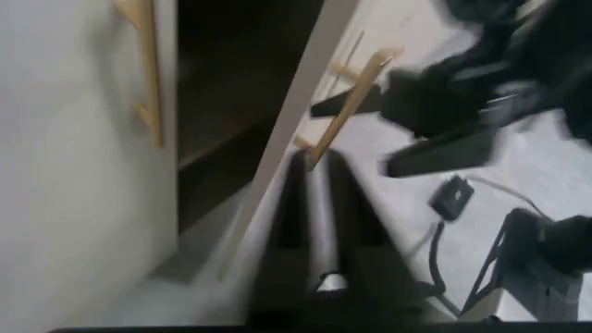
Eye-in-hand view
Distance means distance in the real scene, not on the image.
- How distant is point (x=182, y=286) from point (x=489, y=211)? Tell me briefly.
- Roughly 1269 mm.
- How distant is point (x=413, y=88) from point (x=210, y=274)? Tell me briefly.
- Roughly 705 mm.
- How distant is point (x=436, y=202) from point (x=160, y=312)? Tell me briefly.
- Roughly 1049 mm.
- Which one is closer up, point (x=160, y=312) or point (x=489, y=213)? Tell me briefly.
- Should be point (x=160, y=312).
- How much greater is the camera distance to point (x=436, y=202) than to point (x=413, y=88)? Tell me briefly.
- Looks like 987 mm.
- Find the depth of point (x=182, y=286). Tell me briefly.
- 738 mm or so.
